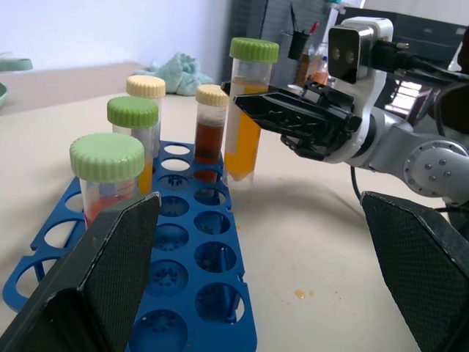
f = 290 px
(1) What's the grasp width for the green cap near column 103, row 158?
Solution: I'd put it at 1.3 inches.
